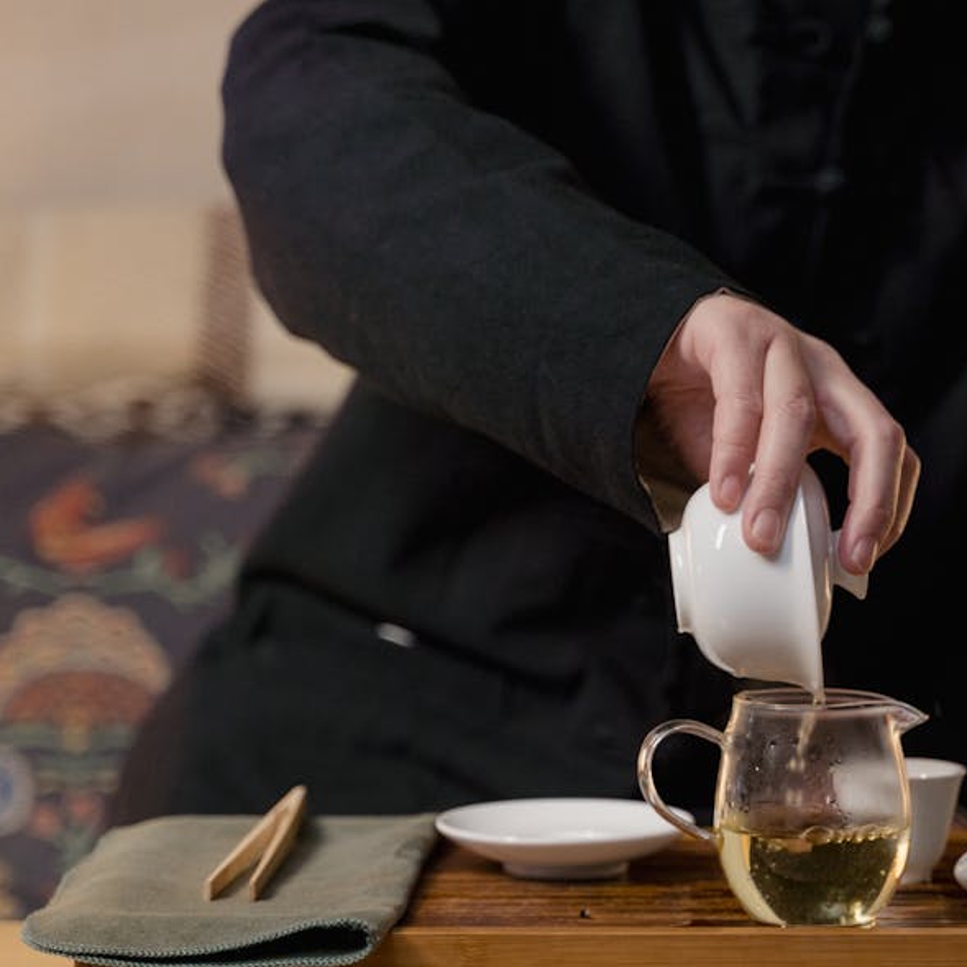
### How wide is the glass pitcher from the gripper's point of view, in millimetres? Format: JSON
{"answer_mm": 98}

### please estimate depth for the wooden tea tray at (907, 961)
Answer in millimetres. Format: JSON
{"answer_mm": 1146}

